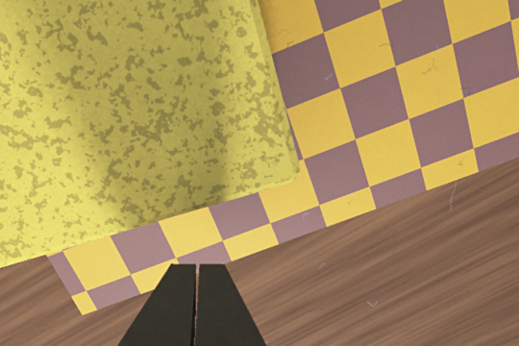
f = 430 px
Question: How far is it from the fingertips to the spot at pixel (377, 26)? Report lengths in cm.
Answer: 8.5 centimetres

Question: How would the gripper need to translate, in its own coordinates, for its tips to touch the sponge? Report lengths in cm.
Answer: Left 2.5 centimetres; up 4.4 centimetres; back 0.6 centimetres

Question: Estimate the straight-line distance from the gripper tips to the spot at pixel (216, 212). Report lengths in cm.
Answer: 2.8 centimetres

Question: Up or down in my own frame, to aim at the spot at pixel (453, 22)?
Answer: Up

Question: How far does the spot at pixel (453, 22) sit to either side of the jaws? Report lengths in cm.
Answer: Right 7.0 centimetres

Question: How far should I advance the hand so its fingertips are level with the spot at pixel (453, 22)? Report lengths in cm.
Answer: 2.7 centimetres

